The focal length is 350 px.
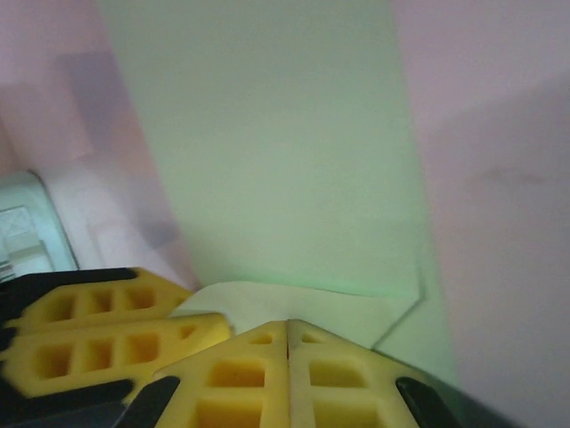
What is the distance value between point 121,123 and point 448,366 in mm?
143

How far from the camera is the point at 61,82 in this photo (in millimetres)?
196

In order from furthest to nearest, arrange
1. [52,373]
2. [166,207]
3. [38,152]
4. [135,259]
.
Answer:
[38,152] > [135,259] > [166,207] > [52,373]

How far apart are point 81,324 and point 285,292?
0.226 feet

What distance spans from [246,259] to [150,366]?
4.2 centimetres

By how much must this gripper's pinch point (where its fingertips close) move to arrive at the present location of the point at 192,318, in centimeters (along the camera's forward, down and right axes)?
(2.3, 0.1, -3.2)

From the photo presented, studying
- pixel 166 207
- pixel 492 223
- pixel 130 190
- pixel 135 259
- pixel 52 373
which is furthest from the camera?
pixel 135 259

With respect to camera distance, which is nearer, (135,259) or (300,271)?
(300,271)

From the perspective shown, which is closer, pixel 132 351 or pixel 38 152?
pixel 132 351

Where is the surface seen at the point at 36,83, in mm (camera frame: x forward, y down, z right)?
(250, -94, -177)

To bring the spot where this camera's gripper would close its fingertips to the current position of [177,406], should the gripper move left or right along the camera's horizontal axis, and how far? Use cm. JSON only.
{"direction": "left", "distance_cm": 1.8}

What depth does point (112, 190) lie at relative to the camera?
0.628 ft

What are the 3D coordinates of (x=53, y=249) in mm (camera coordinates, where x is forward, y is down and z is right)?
(421, 43, -278)

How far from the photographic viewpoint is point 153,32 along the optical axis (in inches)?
3.88

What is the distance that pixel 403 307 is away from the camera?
0.06m

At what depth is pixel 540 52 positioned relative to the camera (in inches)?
1.48

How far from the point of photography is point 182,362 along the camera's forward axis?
0.07 metres

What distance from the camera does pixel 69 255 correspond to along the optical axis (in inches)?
17.00

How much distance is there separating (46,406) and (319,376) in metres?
0.07

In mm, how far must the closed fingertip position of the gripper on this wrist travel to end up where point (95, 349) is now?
60

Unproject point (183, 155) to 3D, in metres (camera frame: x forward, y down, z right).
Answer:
(0.111, -0.019, -0.032)

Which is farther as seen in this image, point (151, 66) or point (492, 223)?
point (151, 66)

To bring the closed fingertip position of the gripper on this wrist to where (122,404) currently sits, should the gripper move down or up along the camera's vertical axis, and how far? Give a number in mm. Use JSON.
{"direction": "down", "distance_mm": 18}

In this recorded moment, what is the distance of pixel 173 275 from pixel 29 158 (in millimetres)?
418

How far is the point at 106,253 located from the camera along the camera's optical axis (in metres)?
0.28

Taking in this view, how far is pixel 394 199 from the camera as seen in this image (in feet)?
0.18

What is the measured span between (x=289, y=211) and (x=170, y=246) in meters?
0.09
